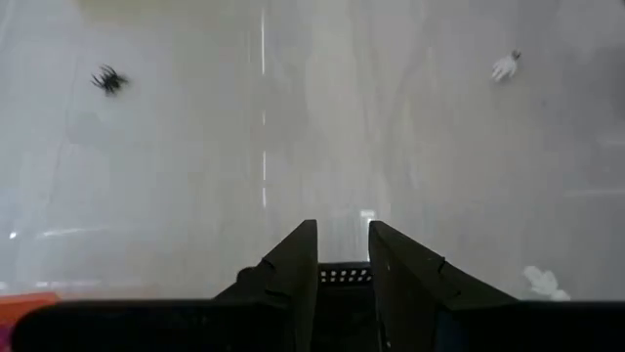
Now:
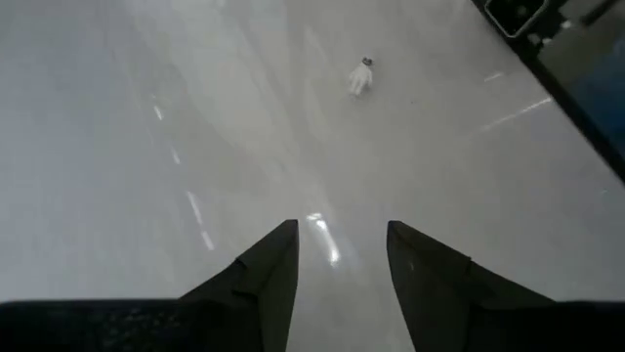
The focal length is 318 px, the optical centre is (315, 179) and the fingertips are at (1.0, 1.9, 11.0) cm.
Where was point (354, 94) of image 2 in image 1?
[493, 80]
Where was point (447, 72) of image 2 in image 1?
[588, 86]
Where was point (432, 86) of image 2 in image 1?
[567, 93]
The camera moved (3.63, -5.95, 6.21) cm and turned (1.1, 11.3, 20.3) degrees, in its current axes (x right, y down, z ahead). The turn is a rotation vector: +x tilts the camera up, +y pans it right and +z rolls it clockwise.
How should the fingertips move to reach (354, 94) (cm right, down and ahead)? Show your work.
In image 1: (493, 80)
Lens distortion: small
With the camera's turn undone = (493, 80) rotated by (-1.1, -11.3, -20.3) degrees = (379, 53)
Disparity in y = 53 - 94 = -41 px
Pixels from centre = 53 - 179 = -126 px
Depth = (focal length * move down - pixels from centre * move ahead) / disparity = (318 * (-5.95) - (-126) * 6.21) / (-41) = (-1892.1 - (-782.46)) / (-41) = -1109.64 / (-41) = 27.1 cm
Right of the camera = (x - centre x) * depth / focal length = (354 - 315) * 27.1 / 318 = 3.3 cm
Down from the camera = (y - centre y) * depth / focal length = (94 - 179) * 27.1 / 318 = -7.2 cm
From the fingertips = (right, down, depth) - fingertips = (3.3, -7.2, 27.1) - (1.0, 1.9, 11.0) = (2.3, -9.1, 16.1) cm
Between the fingers? no
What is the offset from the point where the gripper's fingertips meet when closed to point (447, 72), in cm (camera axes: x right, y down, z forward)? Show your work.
In image 1: (588, 86)
Lens distortion: small
With the camera's turn undone = (588, 86) rotated by (-1.1, -11.3, -20.3) degrees = (454, 36)
Disparity in y = 36 - 72 = -36 px
Pixels from centre = 36 - 179 = -143 px
Depth = (focal length * move down - pixels from centre * move ahead) / disparity = (318 * (-5.95) - (-143) * 6.21) / (-36) = (-1892.1 - (-888.03)) / (-36) = -1004.07 / (-36) = 27.9 cm
Right of the camera ~ 11.7 cm
Down from the camera ~ -9.4 cm
From the fingertips = (right, down, depth) - fingertips = (11.7, -9.4, 27.9) - (1.0, 1.9, 11.0) = (10.7, -11.3, 16.9) cm
Between the fingers? no
